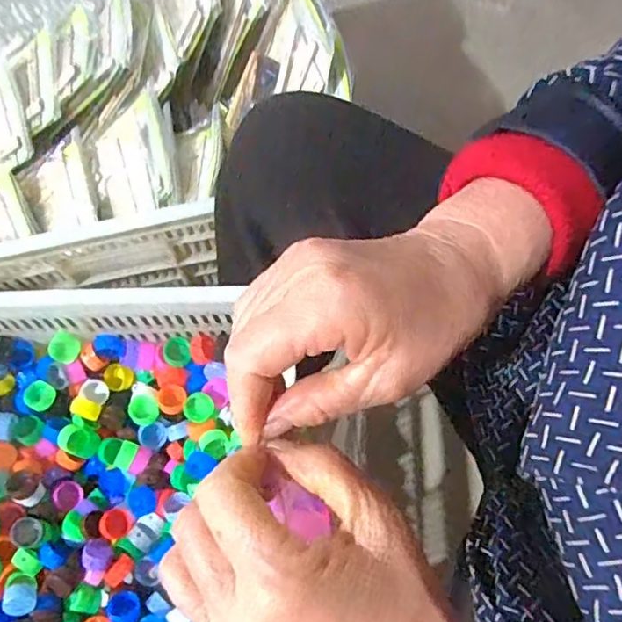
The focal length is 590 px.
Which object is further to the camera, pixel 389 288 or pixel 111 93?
pixel 111 93

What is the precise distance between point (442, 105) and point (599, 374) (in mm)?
959

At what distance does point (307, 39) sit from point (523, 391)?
46.4cm

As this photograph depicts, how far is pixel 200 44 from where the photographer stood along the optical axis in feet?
2.454

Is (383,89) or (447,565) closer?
(447,565)

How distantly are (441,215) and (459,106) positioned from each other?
89.3cm

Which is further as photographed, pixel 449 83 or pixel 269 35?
pixel 449 83

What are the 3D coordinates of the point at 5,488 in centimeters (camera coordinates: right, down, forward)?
(-33.7, 19.7, 61.5)

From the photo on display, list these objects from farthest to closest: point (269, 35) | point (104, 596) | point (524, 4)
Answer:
point (524, 4) → point (269, 35) → point (104, 596)

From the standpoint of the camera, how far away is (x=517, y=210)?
10.17 inches

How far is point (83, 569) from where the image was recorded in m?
0.595

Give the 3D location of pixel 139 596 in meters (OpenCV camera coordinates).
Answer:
(-0.184, 0.305, 0.591)

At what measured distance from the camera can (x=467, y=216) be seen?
0.262 metres

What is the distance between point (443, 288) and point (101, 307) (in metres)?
0.456

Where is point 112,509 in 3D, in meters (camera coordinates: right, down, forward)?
(-0.224, 0.224, 0.631)

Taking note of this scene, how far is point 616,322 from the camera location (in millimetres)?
214

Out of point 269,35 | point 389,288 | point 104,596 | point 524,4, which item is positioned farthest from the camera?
point 524,4

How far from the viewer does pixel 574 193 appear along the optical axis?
0.848 feet

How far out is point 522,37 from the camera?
104.4 centimetres

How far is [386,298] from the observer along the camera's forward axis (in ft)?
0.707

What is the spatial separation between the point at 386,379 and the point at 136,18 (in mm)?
778

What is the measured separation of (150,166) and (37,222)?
175mm

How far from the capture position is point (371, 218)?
1.575ft
